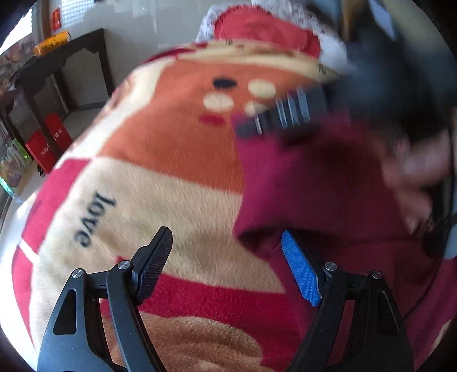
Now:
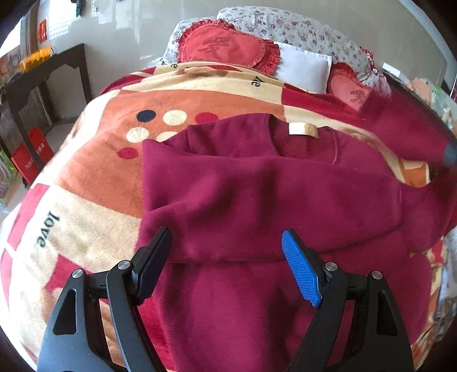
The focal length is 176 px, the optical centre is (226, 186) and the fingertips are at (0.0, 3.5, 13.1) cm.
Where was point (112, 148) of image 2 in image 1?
[188, 112]
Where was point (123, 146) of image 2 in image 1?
[202, 111]
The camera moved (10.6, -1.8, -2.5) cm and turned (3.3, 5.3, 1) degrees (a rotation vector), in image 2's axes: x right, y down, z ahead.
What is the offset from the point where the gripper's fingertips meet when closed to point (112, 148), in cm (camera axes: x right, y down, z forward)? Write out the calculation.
Same point in image 1: (188, 112)
Lens distortion: too large to triangulate
Depth by eye ≈ 22.1 cm
Right of the camera ≈ -17.1 cm
Down from the camera ≈ -5.8 cm
From the fingertips = (right, down, depth) − fingertips = (-17.1, -5.8, 22.1) − (0.0, 3.5, 13.1) = (-17.1, -9.3, 9.0) cm
Would the fingertips close on that exact spot? no
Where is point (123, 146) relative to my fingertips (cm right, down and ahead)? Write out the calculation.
Same point in image 1: (202, 111)
Lens distortion: too large to triangulate
Depth by eye ≈ 22.7 cm
Right of the camera ≈ -15.5 cm
Down from the camera ≈ -6.1 cm
From the fingertips = (right, down, depth) − fingertips = (-15.5, -6.1, 22.7) − (0.0, 3.5, 13.1) = (-15.5, -9.6, 9.6) cm
Would the fingertips close on that exact spot? no
